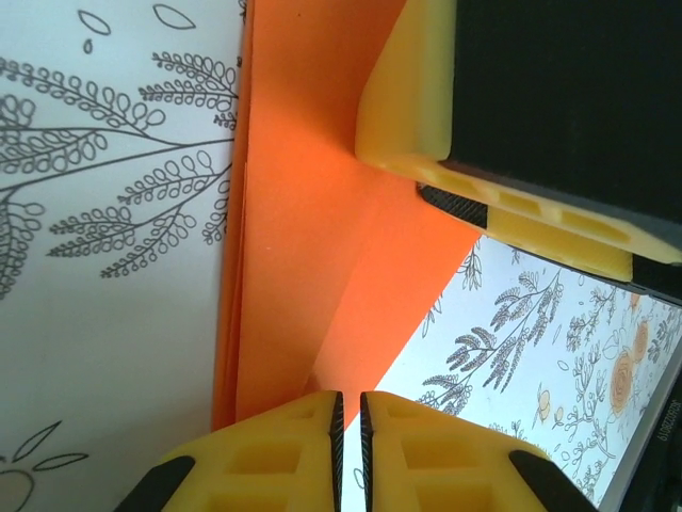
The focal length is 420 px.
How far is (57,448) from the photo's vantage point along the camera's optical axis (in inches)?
2.58

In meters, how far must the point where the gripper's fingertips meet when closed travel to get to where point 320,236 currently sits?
0.04

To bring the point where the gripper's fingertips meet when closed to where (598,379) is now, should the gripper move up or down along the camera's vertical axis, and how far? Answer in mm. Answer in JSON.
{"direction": "down", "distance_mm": 32}

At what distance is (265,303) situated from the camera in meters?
0.09

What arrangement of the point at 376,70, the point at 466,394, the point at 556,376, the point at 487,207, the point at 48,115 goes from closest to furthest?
the point at 48,115, the point at 376,70, the point at 487,207, the point at 466,394, the point at 556,376

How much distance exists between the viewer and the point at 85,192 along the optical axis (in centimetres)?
6.6

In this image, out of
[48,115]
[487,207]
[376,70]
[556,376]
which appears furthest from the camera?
[556,376]

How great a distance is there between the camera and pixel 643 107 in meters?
0.05

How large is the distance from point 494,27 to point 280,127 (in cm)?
4.5

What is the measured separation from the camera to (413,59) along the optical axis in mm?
64

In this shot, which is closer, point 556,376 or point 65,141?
point 65,141

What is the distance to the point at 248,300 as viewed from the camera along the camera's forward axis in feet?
0.28

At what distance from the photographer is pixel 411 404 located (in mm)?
81

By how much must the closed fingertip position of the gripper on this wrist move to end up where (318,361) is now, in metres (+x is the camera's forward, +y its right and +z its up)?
(0.004, -0.008, 0.010)

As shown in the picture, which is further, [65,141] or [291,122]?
[291,122]

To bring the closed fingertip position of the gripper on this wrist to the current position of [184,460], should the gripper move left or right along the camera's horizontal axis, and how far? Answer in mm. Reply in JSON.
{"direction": "left", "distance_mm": 26}

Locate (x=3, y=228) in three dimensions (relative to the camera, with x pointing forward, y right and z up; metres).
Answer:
(0.060, -0.050, 0.004)

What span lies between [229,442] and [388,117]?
62 millimetres

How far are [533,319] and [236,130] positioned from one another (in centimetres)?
14.1

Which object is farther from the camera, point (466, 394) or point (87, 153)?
point (466, 394)

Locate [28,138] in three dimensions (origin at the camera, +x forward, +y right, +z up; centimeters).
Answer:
(6.1, -4.7, 1.8)

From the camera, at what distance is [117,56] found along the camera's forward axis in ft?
0.22

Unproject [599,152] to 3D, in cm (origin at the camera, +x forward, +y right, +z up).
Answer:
(4.8, 2.9, 1.2)

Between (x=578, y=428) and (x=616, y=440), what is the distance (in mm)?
69

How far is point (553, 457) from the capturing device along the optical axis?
191mm

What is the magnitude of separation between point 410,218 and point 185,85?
2.52 inches
